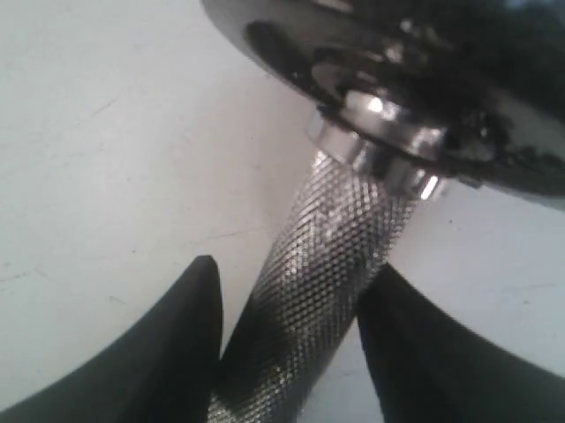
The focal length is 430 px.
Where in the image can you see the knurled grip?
(327, 237)

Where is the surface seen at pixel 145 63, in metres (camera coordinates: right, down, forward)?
(-0.042, -0.041, 0.136)

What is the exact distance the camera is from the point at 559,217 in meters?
0.134

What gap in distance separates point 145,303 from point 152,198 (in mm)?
38

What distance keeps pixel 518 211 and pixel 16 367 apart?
0.613 feet

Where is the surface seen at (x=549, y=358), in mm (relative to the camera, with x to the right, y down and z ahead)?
(88, 55, 144)

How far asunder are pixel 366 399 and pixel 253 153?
0.095m

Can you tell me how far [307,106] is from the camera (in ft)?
0.447

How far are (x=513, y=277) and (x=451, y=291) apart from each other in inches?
0.76

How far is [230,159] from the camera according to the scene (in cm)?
14.1

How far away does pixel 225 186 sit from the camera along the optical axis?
14.3 cm

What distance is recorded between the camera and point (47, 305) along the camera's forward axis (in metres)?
0.159

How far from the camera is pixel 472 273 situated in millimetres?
142

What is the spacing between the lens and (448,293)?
0.472 ft

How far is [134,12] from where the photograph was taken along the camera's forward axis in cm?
13.3
